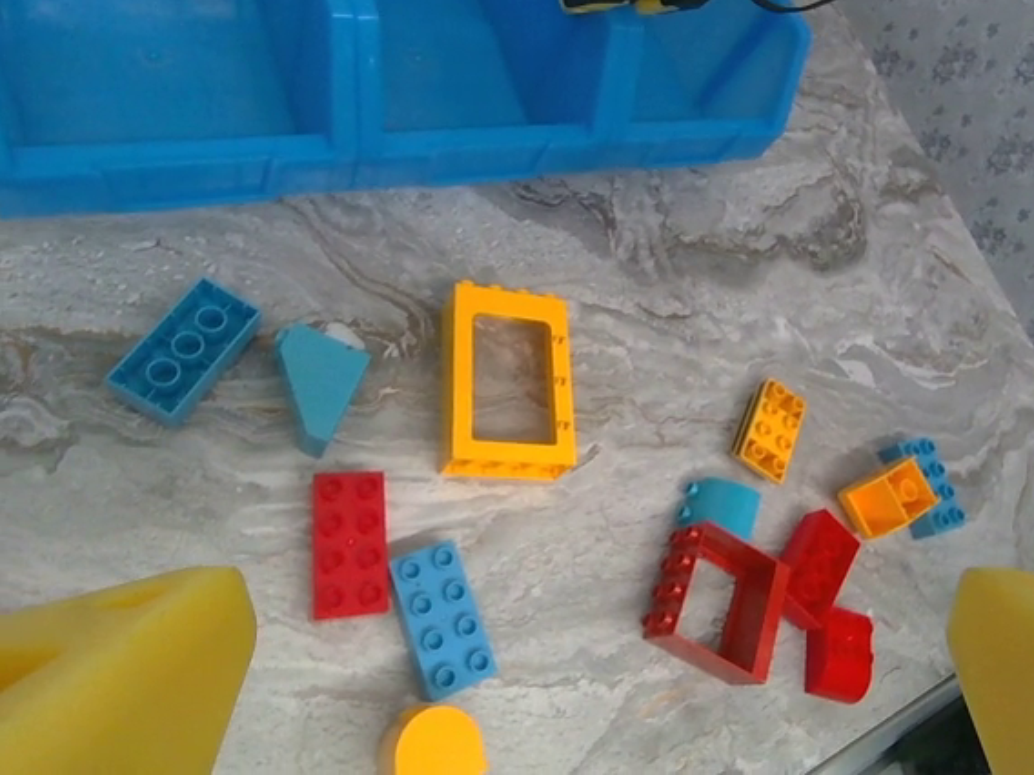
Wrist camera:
Whats the length of the light blue brick located at (445, 617)
No need to be exact. Reply in plain English.
Roughly 6 cm.
The light blue brick located at (445, 617) — how wide is it in reality? No need to be exact. Reply in plain English.
Somewhere near 3 cm.
Give the 3D distance separating the light blue brick located at (445, 617) and the red brick located at (348, 543). No need to be exact. Reply in plain English.
roughly 5 cm
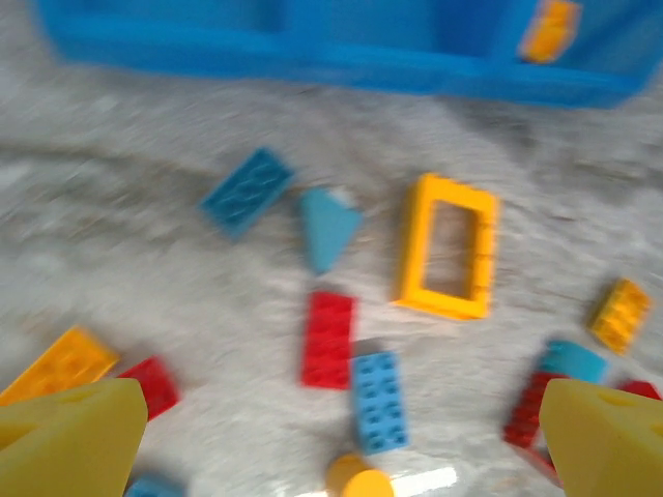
Whats the length of the red brick located at (327, 340)
No need to be exact. Reply in plain English.
Roughly 6 cm.
The red brick located at (327, 340) — how wide is it in reality? No need to be exact. Reply in plain English.
Somewhere near 3 cm.
Give the 3D distance separating the red brick located at (327, 340) and the light blue brick located at (377, 400). No need to be exact. Reply in plain English.
roughly 5 cm
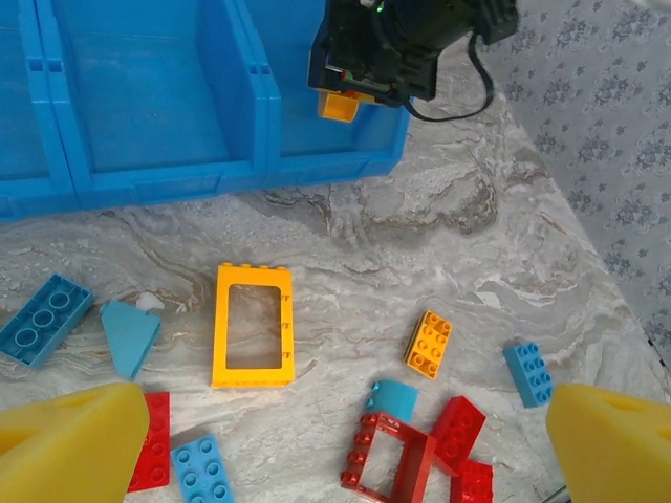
Whats the length of the blue brick located at (526, 373)
No need to be exact. Reply in plain English.
Roughly 6 cm.
The orange brick located at (430, 342) — how wide is it in reality? No need to be exact. Reply in plain English.
Somewhere near 4 cm.
Give the 3D distance separating the blue brick located at (526, 373) and the orange brick located at (430, 342). No need to be exact. Reply in plain English.
roughly 12 cm
